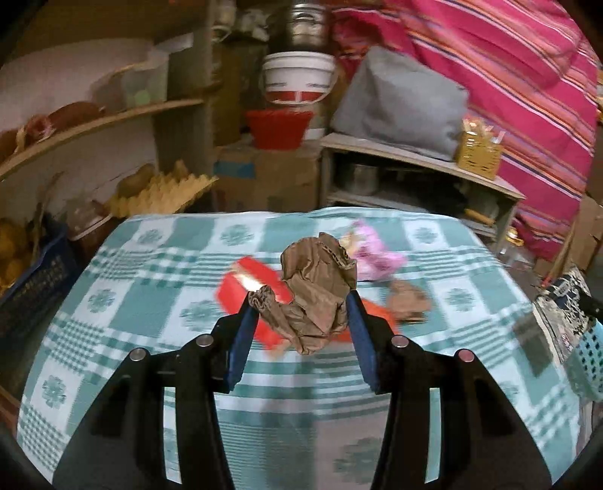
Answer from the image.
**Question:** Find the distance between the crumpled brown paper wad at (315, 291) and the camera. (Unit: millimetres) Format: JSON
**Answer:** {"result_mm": 117}

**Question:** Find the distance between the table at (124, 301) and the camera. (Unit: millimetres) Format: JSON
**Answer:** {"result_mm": 223}

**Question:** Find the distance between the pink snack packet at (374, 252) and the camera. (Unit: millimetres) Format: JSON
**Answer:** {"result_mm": 259}

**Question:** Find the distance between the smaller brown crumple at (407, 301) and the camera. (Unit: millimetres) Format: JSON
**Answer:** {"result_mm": 207}

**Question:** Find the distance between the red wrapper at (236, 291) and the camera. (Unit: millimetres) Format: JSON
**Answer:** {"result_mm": 214}

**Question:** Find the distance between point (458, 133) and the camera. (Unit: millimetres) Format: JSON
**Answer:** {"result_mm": 607}

